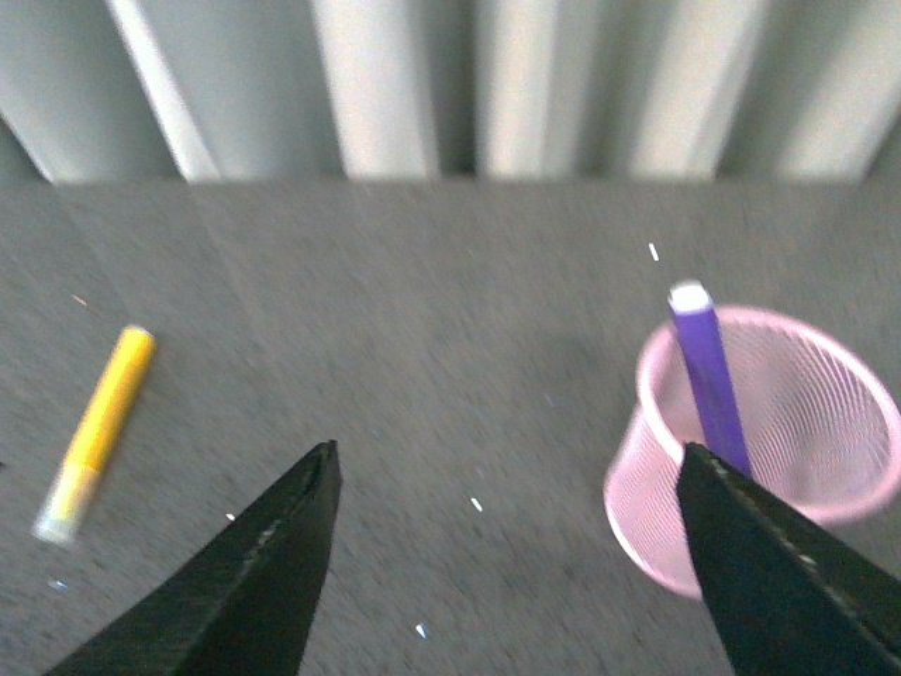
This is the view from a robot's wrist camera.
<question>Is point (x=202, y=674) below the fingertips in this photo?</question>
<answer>yes</answer>
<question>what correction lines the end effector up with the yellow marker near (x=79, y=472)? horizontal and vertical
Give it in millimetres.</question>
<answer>203 mm to the left, 133 mm down</answer>
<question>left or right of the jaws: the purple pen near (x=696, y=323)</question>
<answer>right</answer>
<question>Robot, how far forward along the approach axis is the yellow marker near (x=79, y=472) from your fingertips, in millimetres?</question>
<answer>~142 mm</answer>
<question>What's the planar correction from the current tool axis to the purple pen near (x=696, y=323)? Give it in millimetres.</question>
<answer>82 mm to the right, 26 mm down</answer>
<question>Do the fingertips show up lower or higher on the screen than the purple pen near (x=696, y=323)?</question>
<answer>lower</answer>
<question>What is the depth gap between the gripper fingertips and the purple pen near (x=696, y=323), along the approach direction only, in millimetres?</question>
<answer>~105 mm</answer>
